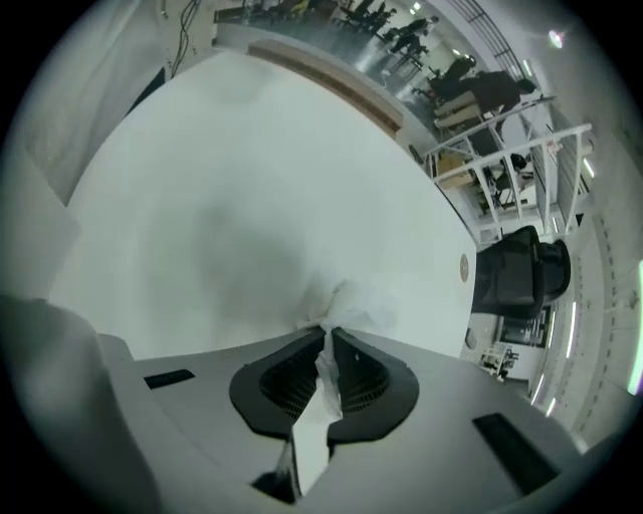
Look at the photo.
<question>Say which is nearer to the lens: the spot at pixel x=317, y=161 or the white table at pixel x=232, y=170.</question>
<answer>The white table at pixel x=232, y=170.</answer>
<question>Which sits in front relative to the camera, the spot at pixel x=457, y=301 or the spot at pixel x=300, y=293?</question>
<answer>Going with the spot at pixel x=300, y=293.</answer>
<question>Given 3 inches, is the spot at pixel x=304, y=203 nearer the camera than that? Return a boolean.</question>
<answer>False</answer>
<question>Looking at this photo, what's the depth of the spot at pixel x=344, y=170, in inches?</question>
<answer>The spot at pixel x=344, y=170 sits about 5.0 inches away.</answer>
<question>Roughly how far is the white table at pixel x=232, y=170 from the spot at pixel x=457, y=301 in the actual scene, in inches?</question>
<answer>Straight line: 13.8 inches.</answer>
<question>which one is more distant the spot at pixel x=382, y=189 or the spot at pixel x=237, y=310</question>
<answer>It would be the spot at pixel x=382, y=189.</answer>
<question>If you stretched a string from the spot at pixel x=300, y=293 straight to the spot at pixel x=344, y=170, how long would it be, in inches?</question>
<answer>About 4.4 inches, straight-line.</answer>
